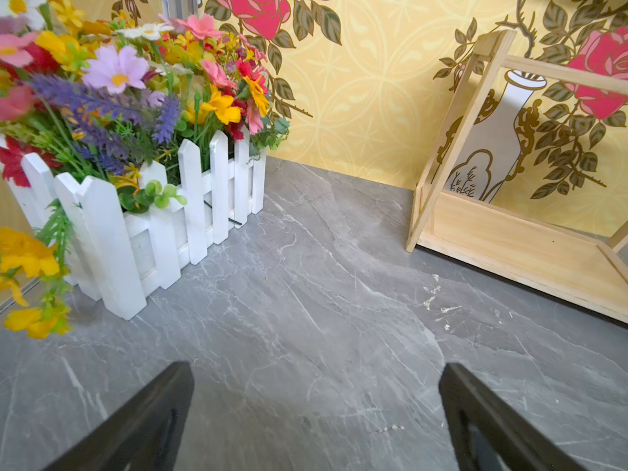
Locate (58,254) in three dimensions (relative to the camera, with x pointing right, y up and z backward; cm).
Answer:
(-15.4, -1.0, -15.6)

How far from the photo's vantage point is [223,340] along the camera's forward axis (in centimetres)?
22.0

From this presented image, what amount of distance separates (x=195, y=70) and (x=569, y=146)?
0.60 metres

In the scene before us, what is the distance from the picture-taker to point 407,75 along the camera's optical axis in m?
0.42

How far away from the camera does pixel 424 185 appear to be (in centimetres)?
45.3

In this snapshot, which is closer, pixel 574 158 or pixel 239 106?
pixel 239 106

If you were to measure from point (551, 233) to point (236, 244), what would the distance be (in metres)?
0.48

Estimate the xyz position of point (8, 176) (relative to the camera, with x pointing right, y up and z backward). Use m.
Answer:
(-0.188, 0.034, -0.158)

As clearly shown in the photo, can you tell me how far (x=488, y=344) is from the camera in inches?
10.38

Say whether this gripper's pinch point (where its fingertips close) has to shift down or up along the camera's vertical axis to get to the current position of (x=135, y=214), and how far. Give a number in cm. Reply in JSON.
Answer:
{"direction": "up", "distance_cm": 6.3}

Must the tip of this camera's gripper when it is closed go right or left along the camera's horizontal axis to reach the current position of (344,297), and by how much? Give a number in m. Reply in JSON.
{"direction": "right", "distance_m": 0.032}

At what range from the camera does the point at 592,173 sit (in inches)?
18.94

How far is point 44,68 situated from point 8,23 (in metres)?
0.04

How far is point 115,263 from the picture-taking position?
18.3 centimetres

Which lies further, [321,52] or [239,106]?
[321,52]

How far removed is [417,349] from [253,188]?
0.24 metres

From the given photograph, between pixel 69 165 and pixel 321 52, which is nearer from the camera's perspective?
pixel 69 165

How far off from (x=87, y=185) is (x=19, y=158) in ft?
0.17

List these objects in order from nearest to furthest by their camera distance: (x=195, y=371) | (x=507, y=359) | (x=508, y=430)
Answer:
(x=508, y=430) → (x=195, y=371) → (x=507, y=359)

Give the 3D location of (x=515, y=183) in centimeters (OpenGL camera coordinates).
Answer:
(38.6, 9.5, -50.6)

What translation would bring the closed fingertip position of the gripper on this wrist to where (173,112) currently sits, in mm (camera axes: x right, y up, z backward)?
(-73, 109, -38)

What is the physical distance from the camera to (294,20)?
0.40 meters

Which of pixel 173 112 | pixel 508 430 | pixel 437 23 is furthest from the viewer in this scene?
pixel 437 23

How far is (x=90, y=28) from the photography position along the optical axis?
6.19 inches

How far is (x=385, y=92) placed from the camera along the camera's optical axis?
1.454 feet

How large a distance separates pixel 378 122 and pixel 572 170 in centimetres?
36.4

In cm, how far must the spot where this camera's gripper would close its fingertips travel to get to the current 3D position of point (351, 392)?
13.3
